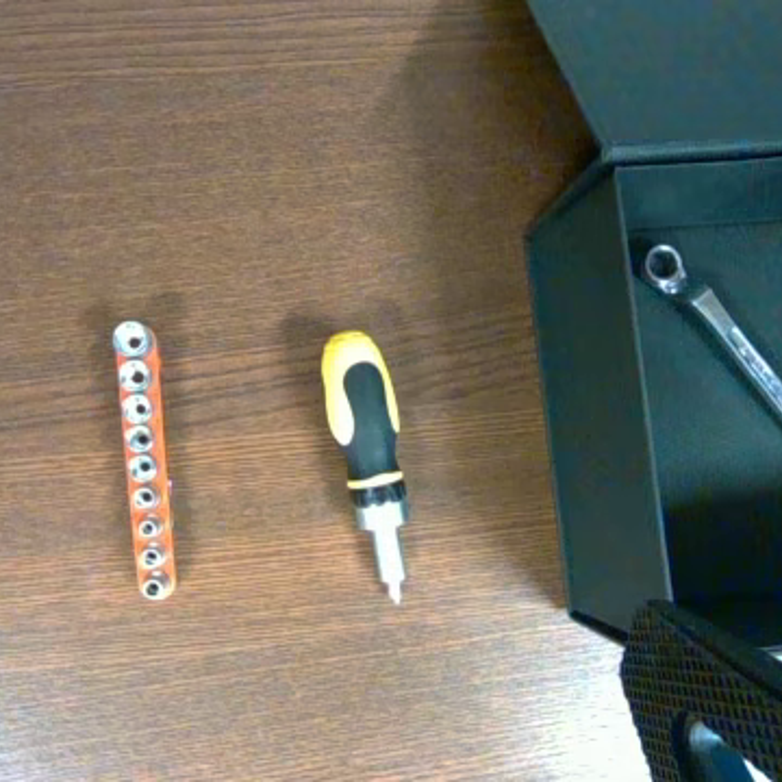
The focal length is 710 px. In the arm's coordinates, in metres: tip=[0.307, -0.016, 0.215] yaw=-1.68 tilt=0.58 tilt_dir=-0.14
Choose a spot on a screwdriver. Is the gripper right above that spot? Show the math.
Screwdriver: pixel (361, 400)
Going straight down, the gripper lands at: (283, 529)
Error right in the image ≈ 0.031 m
Error up in the image ≈ 0.056 m
Image right, in the arm's axes = (cos(yaw), sin(yaw)) = (cos(-1.68), sin(-1.68)) = (-0.109, -0.994)
Image up, in the arm's axes = (-sin(yaw), cos(yaw)) = (0.994, -0.109)
Move = error right · image right + error up · image up = 0.031 · (-0.109, -0.994) + 0.056 · (0.994, -0.109) = (0.052, -0.037) m
New position = tip + move = (0.307, -0.016) + (0.052, -0.037) = (0.359, -0.053) m
Length of the move = √(0.052² + (-0.037)²) = 0.064 m
Lined up (within 0.02 m)? 0.064 ≥ 0.02, so no
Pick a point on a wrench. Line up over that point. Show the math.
Wrench: pixel (694, 296)
Going straight down, the gripper lands at: (283, 529)
Error right in the image ≈ 0.187 m
Error up in the image ≈ 0.108 m
Image right, in the arm's axes = (cos(yaw), sin(yaw)) = (cos(-1.68), sin(-1.68)) = (-0.109, -0.994)
Image up, in the arm's axes = (-sin(yaw), cos(yaw)) = (0.994, -0.109)
Move = error right · image right + error up · image up = 0.187 · (-0.109, -0.994) + 0.108 · (0.994, -0.109) = (0.087, -0.198) m
New position = tip + move = (0.307, -0.016) + (0.087, -0.198) = (0.394, -0.214) m
Length of the move = √(0.087² + (-0.198)²) = 0.216 m
Lined up to begin with (within 0.02 m)? 0.216 ≥ 0.02, so no
